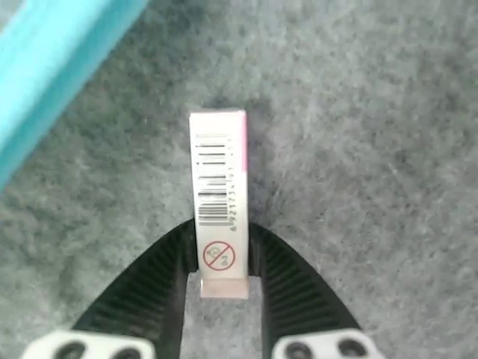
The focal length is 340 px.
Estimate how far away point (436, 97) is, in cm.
11.3
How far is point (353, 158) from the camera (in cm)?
11.8
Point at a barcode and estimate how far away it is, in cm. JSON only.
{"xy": [211, 146], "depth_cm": 10.3}
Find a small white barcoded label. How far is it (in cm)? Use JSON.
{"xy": [218, 131], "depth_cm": 10.2}
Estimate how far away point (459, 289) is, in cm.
13.5
